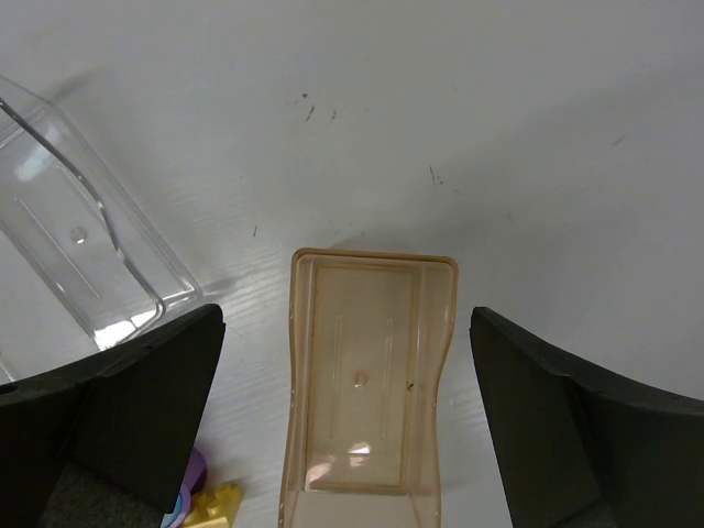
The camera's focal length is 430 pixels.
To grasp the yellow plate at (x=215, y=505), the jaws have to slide left.
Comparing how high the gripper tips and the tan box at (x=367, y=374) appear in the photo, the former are higher.
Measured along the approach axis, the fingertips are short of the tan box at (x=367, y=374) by 39 mm.
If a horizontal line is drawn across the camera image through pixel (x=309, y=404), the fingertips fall above it.
